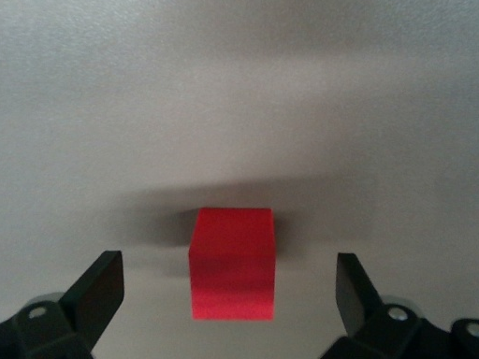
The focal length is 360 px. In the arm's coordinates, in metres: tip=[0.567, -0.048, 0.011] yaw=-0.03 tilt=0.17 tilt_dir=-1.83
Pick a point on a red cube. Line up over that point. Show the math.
Red cube: at (233, 246)
Where the gripper would land: (230, 275)
Offset right in the picture ≈ 0.004 m
Offset up in the picture ≈ 0.027 m
Picture right, in the arm's axes = (cos(yaw), sin(yaw)) = (cos(-0.03), sin(-0.03)) = (1.000, -0.030)
Picture up, in the arm's axes = (-sin(yaw), cos(yaw)) = (0.030, 1.000)
Move = offset right × picture right + offset up × picture up = 0.004 × (1.000, -0.030) + 0.027 × (0.030, 1.000) = (0.005, 0.027) m
New position = tip + move = (0.567, -0.048) + (0.005, 0.027) = (0.572, -0.021) m
Length of the move = √(0.005² + 0.027²) = 0.027 m
Lined up to begin with (within 0.02 m)? 0.027 ≥ 0.02, so no
